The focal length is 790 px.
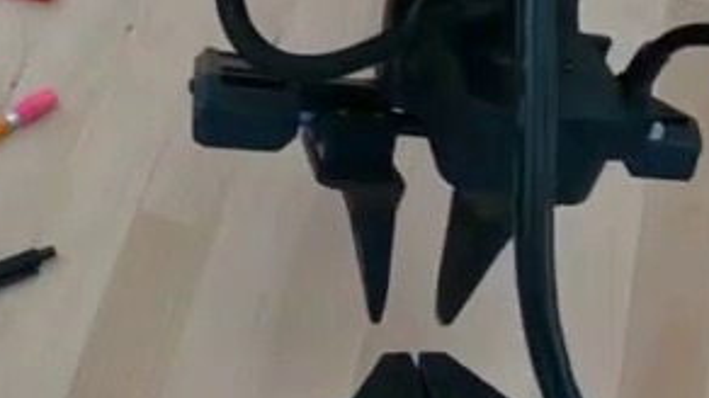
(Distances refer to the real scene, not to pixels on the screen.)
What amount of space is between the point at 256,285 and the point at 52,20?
215 mm

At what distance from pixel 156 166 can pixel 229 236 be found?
61 millimetres

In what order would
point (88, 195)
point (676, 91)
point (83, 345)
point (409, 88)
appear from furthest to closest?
point (676, 91)
point (88, 195)
point (83, 345)
point (409, 88)

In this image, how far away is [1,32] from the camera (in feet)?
1.60

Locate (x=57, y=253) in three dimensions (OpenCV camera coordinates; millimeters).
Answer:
(-163, 30, 430)

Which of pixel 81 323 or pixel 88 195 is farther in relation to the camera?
pixel 88 195

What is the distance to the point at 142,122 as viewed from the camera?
0.47m

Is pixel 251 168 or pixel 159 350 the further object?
pixel 251 168

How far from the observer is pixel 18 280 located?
0.42 metres

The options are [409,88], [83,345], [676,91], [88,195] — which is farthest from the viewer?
[676,91]

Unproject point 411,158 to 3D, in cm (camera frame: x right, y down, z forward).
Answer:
(3.4, -2.3, 47.1)

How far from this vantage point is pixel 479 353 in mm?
425

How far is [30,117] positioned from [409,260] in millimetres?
234

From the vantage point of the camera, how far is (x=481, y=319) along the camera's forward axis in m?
0.43

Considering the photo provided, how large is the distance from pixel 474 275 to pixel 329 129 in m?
0.09

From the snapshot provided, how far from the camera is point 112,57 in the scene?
1.592 feet

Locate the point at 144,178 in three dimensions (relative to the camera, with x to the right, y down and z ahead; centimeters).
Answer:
(-12.0, -1.1, 45.3)

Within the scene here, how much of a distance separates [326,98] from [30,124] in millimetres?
265

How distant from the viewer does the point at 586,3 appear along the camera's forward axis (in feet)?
1.74

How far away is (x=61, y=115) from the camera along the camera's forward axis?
46.6cm

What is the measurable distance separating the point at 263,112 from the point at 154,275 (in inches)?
8.18

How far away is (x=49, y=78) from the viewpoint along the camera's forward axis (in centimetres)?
47.6

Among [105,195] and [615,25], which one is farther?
[615,25]
